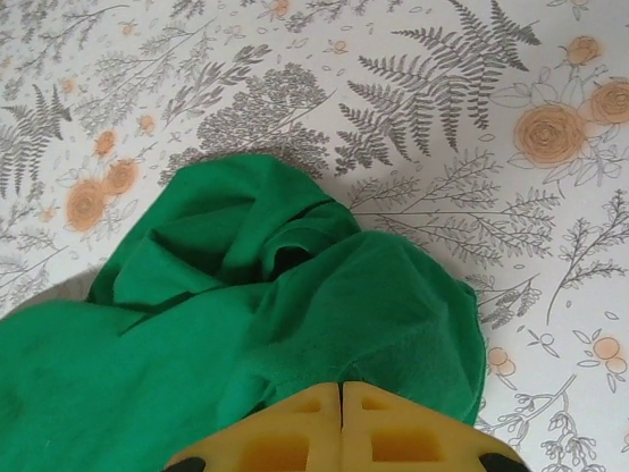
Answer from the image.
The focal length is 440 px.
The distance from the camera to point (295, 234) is 26.4 centimeters.
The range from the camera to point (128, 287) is 31.2 centimeters.
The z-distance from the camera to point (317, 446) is 6.7 centimeters.
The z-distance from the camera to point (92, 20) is 42.5 centimeters.
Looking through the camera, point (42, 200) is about 40.8 centimeters away.
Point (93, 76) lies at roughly 41.2 centimeters from the camera.
